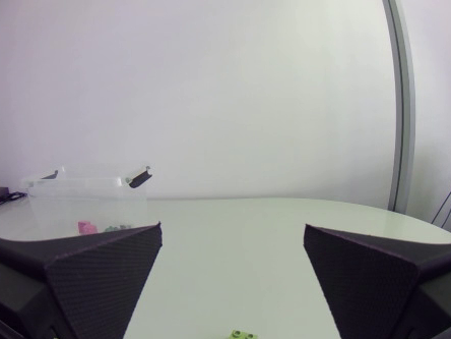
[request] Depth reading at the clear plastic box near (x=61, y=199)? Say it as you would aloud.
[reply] Thirteen inches.
